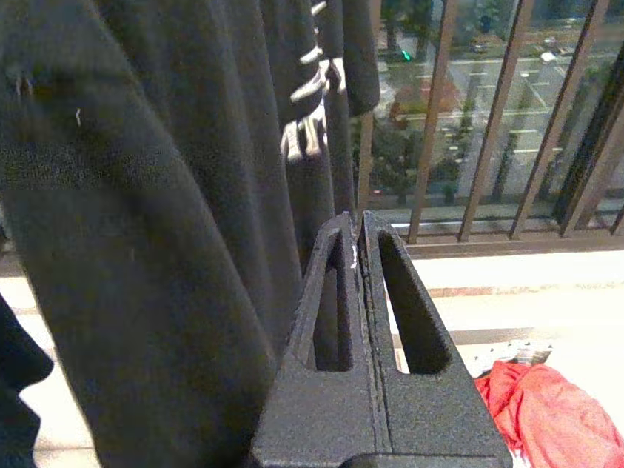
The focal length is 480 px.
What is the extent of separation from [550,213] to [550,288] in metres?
0.197

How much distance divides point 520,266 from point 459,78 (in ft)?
1.715

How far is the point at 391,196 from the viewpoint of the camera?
1181 millimetres

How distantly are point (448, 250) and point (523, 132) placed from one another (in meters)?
0.339

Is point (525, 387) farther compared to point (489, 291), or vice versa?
point (489, 291)

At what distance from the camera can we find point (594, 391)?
91.8 cm

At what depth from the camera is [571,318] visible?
1.376 meters

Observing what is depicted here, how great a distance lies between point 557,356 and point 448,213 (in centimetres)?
42.1

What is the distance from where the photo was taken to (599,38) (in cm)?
92.0

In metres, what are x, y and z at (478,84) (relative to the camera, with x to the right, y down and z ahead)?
(0.339, -0.302, 0.978)

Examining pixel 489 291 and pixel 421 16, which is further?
pixel 489 291

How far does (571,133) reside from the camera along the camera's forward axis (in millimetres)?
1070

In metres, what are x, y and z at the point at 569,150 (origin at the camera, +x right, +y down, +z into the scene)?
(0.595, -0.191, 1.103)

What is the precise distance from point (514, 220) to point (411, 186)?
0.285 m

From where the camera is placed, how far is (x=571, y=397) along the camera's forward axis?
2.827ft

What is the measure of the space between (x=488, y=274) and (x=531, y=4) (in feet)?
2.041

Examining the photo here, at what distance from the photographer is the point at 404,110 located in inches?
40.08

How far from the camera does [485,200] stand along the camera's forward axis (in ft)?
3.935

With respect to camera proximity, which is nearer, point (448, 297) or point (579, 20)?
point (579, 20)

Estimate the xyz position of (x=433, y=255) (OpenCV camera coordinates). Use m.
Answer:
(0.318, 0.055, 1.246)

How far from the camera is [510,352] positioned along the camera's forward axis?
39.43 inches
